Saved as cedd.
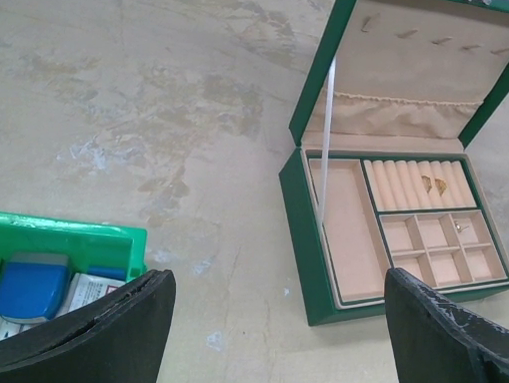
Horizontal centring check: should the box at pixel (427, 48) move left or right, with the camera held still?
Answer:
Left
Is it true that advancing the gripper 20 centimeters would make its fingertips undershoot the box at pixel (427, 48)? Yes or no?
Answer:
Yes
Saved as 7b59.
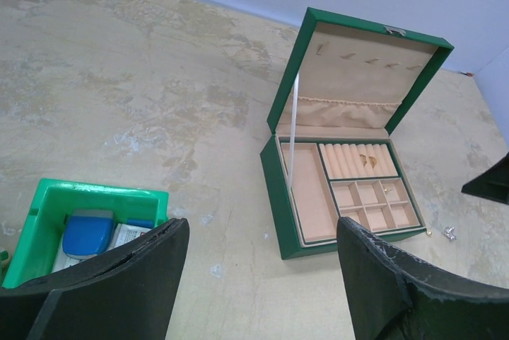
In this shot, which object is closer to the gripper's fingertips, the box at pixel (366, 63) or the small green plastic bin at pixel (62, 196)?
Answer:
The small green plastic bin
